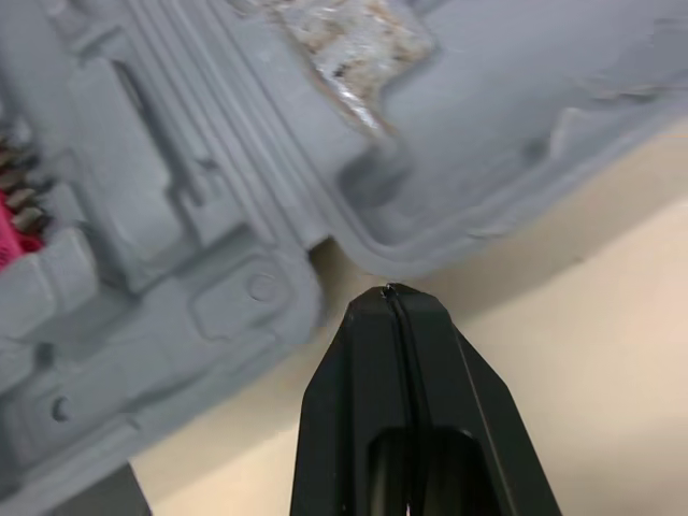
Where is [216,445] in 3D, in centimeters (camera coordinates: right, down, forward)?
(-3.6, 5.2, 11.7)

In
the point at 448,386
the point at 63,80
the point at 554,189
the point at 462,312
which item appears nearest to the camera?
the point at 448,386

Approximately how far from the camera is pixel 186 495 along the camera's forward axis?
11.7 cm

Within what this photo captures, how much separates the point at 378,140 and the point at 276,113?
0.03 m

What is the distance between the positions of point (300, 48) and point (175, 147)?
44 millimetres

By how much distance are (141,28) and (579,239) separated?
5.35 inches

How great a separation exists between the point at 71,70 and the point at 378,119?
102 mm

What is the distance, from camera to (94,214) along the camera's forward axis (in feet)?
0.40

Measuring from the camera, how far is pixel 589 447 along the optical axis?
3.95 inches

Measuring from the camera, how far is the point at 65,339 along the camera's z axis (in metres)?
0.12

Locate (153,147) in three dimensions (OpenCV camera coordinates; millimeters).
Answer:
(-52, -30, 114)

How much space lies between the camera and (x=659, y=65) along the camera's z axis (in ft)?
0.33

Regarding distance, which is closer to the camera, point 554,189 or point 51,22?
point 554,189

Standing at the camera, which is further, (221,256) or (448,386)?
(221,256)

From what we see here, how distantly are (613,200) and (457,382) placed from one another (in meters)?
0.07

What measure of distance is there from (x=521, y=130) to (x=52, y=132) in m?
0.14

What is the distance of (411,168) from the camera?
10.8cm

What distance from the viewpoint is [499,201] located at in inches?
3.68

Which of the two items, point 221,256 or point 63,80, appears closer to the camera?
point 221,256

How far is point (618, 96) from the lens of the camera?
0.329 feet

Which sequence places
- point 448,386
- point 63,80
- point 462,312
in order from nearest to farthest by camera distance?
point 448,386 < point 462,312 < point 63,80

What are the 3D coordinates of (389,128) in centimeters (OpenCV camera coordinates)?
(1.1, -3.4, 11.1)

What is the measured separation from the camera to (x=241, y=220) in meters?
0.11
